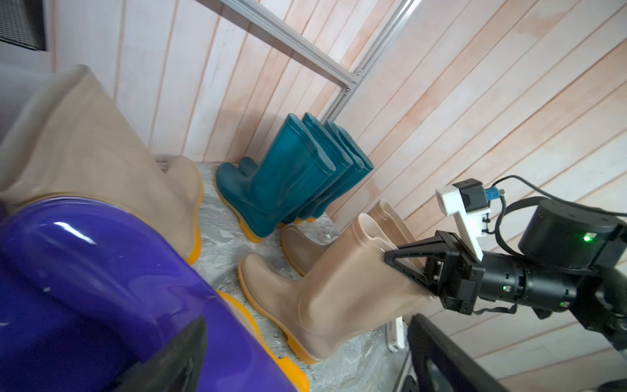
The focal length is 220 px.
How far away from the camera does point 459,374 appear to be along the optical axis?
0.063m

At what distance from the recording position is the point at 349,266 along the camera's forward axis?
1.043 ft

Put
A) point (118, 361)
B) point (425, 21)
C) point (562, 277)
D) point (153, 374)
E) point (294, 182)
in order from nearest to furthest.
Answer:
point (153, 374) < point (118, 361) < point (562, 277) < point (294, 182) < point (425, 21)

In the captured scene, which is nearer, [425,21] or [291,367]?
[291,367]

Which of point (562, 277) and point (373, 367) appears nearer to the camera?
point (562, 277)

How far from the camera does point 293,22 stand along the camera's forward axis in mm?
508

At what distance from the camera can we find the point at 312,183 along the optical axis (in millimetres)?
442

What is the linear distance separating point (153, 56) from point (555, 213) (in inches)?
24.97

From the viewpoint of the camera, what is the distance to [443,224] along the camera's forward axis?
0.681 m

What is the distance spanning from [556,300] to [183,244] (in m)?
0.500

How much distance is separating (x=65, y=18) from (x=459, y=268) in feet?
2.044

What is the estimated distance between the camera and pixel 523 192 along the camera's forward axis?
569 mm

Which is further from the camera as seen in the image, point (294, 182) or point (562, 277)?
point (294, 182)

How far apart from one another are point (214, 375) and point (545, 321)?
0.820 metres

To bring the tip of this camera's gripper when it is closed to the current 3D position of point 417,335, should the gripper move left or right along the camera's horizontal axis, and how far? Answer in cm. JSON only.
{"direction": "right", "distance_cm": 4.3}

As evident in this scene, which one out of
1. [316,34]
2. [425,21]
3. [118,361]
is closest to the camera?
[118,361]

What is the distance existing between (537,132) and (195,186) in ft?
2.651

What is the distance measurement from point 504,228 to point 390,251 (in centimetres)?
51.2

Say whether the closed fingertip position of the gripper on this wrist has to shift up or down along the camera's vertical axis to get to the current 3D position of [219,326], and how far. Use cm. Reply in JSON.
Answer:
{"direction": "down", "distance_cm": 6.3}

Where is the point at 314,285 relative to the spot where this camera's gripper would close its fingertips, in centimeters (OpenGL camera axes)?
(1.1, -7.9, -26.0)

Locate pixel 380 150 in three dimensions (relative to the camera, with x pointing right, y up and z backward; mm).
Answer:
(253, 162, -760)

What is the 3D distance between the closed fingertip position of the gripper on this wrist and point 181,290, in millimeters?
179

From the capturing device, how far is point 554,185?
535mm

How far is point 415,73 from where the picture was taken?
2.206ft

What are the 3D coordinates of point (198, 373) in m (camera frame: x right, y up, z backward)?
(-0.043, -0.064, -0.086)

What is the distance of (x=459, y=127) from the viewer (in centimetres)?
62.7

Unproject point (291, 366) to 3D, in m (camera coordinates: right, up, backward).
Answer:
(-0.025, -0.233, -0.329)
